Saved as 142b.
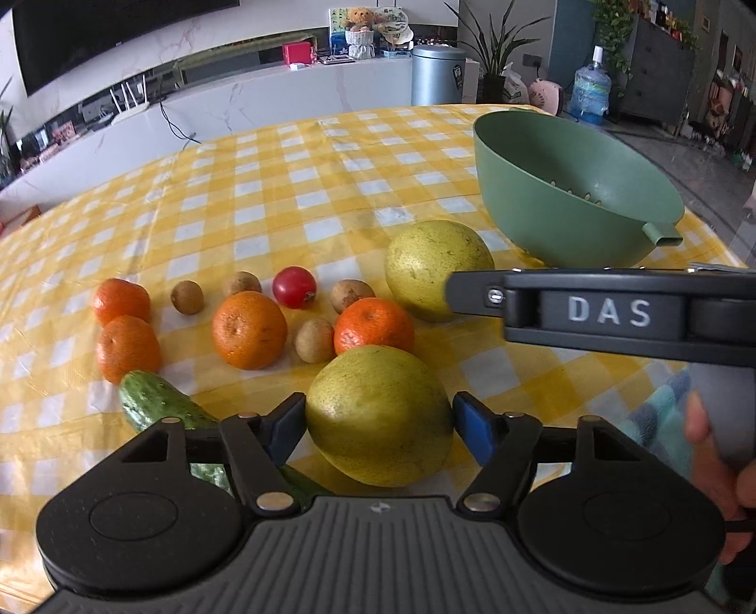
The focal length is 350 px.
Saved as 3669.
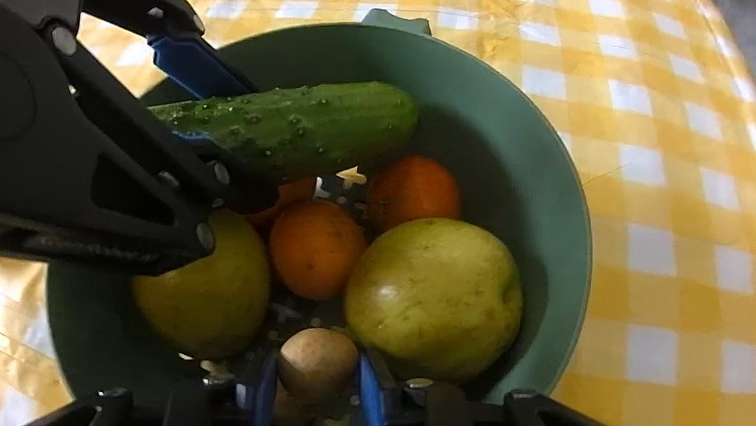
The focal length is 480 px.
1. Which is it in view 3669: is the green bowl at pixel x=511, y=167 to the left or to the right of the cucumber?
Right
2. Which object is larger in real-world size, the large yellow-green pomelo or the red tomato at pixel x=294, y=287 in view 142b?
The large yellow-green pomelo
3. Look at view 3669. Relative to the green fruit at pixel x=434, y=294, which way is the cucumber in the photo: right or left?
Left
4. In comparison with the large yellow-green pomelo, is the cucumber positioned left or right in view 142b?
Left
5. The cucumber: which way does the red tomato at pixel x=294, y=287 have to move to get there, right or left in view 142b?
Left
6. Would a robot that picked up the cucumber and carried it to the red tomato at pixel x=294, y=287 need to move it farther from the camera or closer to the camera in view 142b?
Farther
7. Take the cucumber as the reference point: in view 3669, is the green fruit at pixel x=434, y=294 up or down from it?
Down
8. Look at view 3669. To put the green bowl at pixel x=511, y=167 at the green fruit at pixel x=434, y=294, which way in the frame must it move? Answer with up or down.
Down
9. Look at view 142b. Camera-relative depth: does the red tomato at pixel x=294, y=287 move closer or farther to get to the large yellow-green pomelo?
Closer
